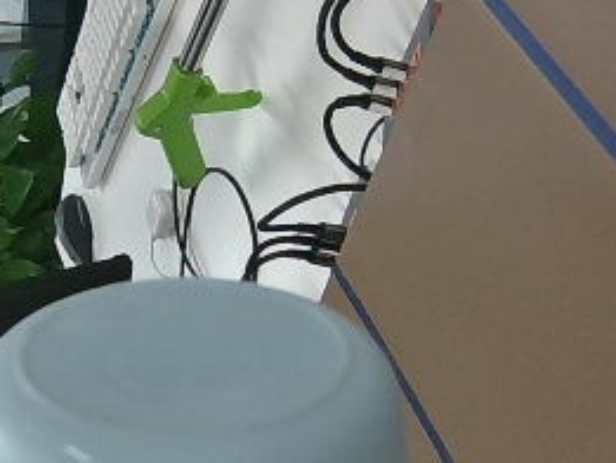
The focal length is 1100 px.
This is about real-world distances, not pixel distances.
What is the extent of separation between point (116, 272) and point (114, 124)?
1.296 feet

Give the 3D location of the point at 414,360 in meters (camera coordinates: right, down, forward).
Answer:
(0.063, 0.077, 0.667)

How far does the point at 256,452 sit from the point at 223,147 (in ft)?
3.032

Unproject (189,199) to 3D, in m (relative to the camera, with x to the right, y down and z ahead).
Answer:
(-0.122, -0.033, 1.127)

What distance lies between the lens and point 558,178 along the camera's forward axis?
53.2cm

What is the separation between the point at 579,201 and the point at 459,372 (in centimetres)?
14.7

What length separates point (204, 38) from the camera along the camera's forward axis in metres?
0.842

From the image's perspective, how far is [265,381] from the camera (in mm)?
133

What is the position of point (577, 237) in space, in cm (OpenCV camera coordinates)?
(12.4, 0.3, 52.7)

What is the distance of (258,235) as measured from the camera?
1001mm

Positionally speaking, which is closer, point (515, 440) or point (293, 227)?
point (515, 440)

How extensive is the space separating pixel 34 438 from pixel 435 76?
500mm

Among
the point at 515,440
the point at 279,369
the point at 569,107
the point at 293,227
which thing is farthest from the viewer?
the point at 293,227

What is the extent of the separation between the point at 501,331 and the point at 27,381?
18.83 inches

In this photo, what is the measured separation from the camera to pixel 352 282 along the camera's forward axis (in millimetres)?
718

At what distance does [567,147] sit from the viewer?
0.522m

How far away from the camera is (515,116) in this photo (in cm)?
55.0

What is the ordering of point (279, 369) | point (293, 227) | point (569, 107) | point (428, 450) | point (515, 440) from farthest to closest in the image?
1. point (293, 227)
2. point (428, 450)
3. point (515, 440)
4. point (569, 107)
5. point (279, 369)

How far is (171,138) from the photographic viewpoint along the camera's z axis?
92.6 centimetres

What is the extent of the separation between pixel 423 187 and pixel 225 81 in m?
0.428

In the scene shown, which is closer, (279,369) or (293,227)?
(279,369)

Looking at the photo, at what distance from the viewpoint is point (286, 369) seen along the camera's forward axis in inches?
5.32
